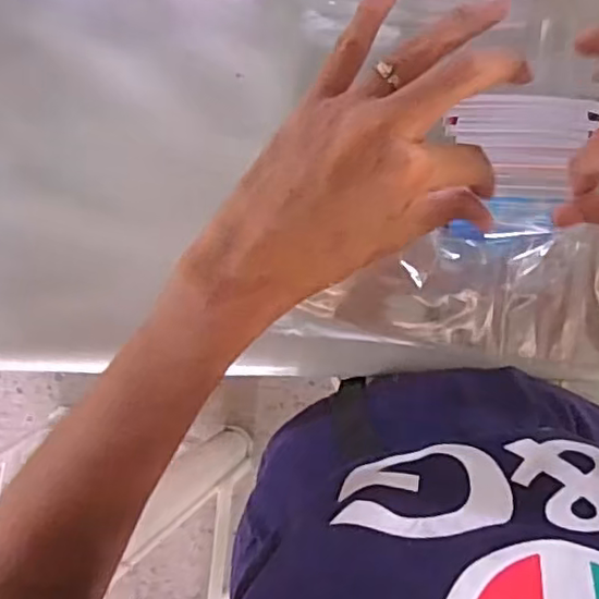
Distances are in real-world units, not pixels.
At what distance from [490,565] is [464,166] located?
0.522ft

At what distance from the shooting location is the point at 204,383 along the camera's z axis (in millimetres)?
301

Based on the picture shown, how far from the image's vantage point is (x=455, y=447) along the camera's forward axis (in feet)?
1.11

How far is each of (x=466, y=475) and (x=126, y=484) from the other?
0.15 m

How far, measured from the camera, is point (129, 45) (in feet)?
1.78

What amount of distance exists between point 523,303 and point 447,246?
7.0 centimetres

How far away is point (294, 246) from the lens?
27.9 cm

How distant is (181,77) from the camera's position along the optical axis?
53.8 cm

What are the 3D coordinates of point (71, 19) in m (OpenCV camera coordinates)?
(-0.177, -0.223, 0.546)

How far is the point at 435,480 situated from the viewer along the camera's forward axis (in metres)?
0.31

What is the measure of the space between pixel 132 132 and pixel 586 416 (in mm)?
398

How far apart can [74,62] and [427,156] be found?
15.26 inches

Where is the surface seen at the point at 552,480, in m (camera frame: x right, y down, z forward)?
(0.119, 0.084, 0.310)

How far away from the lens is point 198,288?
0.961 feet

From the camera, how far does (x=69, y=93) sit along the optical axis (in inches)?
21.74

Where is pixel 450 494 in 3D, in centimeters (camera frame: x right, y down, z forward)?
(6.8, 8.6, 30.0)

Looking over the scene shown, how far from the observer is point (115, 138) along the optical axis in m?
0.55
